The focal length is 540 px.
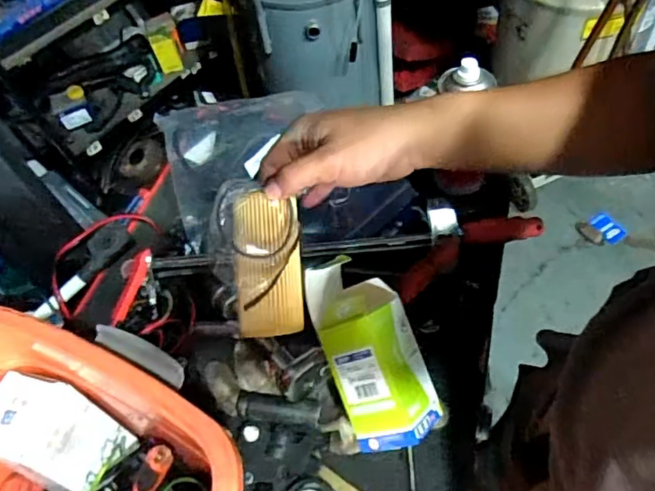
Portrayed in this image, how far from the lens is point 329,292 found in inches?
19.51

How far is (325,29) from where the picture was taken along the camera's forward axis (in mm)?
1338

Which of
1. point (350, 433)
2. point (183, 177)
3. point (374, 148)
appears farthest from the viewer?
point (183, 177)

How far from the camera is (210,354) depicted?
0.579 metres

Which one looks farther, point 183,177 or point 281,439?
point 183,177

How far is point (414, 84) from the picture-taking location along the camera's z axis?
2.085 metres

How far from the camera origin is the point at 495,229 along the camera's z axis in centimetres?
60.7

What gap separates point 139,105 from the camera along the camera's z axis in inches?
63.08

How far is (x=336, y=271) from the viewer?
0.499m

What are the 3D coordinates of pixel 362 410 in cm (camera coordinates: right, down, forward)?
(3.2, 14.2, 48.0)

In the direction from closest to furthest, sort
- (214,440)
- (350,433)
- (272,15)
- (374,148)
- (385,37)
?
(214,440)
(374,148)
(350,433)
(272,15)
(385,37)

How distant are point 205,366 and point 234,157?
25.0cm

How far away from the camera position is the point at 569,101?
0.385 metres

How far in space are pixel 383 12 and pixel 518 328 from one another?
3.185 ft

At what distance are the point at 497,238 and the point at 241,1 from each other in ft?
3.548

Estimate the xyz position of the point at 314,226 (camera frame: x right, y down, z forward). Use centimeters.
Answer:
(-1.4, -2.3, 62.6)

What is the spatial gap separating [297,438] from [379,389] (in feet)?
0.362

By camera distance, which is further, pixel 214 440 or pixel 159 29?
pixel 159 29

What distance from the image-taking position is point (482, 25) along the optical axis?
2184mm

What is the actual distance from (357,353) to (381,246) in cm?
16.9

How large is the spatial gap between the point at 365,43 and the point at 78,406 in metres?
1.238

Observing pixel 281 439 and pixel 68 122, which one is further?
pixel 68 122

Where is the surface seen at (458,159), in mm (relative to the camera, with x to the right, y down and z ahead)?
(102, -67, 410)
